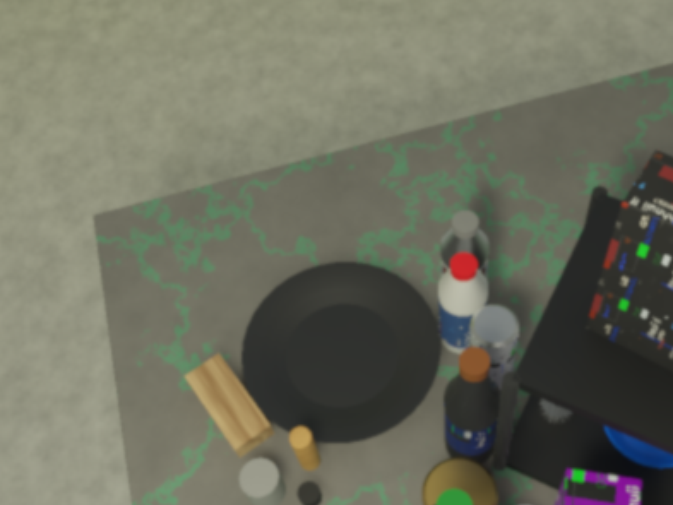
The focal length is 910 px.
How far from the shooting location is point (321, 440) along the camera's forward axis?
3.484 feet

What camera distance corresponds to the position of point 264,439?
1.09m

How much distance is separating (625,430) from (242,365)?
49.5 cm

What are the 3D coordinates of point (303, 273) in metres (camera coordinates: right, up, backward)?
(-0.042, -0.027, -1.184)

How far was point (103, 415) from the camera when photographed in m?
2.12

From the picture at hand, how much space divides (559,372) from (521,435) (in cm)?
23.6

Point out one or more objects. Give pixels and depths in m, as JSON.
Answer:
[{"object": "cylinder", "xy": [262, 483], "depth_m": 1.012}, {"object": "plate", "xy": [341, 351], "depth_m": 1.139}, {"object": "can", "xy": [495, 338], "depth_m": 0.983}]

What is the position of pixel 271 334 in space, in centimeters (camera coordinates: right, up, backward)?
(-8.3, -10.5, -115.4)

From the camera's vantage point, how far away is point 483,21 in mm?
2633

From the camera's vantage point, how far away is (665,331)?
30.51 inches

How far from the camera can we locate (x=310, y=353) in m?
1.14

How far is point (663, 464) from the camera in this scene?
3.217 ft

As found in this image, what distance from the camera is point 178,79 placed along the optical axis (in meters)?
2.65
